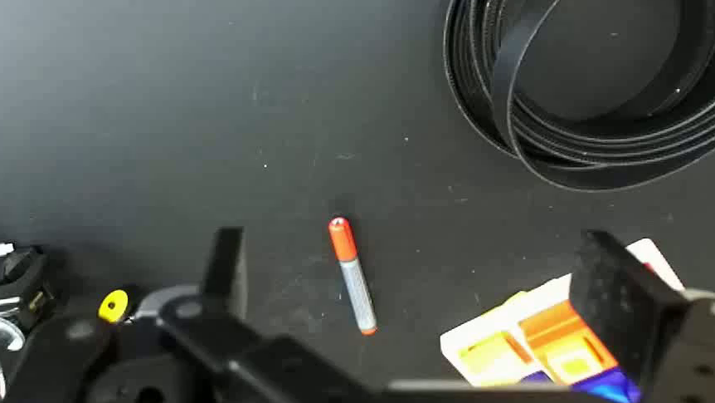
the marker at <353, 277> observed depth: 0.564 meters
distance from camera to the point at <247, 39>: 0.459 meters
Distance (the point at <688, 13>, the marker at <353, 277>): 0.330 meters
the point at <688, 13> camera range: 0.446 meters
